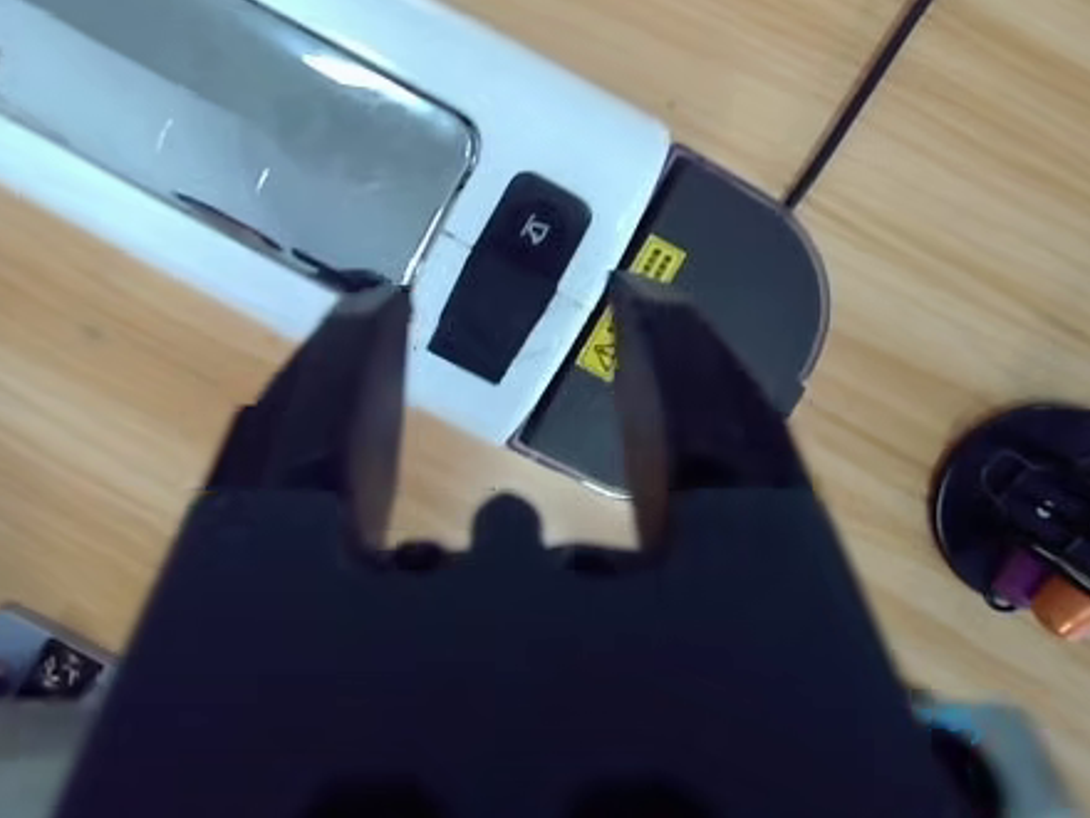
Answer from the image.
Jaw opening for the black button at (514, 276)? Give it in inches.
0.8 inches

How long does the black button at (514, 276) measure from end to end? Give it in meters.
0.047 meters

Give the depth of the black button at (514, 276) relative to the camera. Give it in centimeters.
16.6 centimeters

